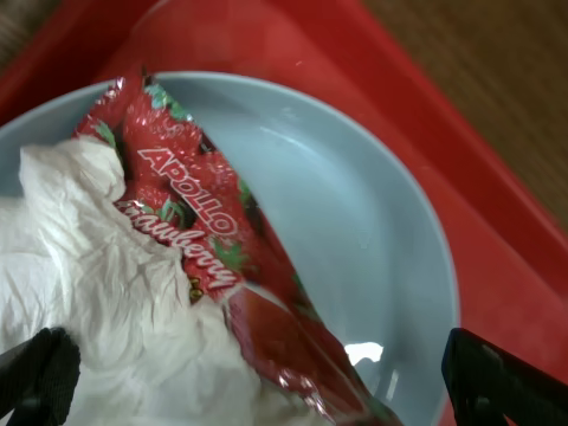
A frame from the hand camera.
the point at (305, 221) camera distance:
14.7 cm
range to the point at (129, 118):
10.0 cm
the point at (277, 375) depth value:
11.8 cm
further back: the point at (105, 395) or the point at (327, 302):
the point at (327, 302)
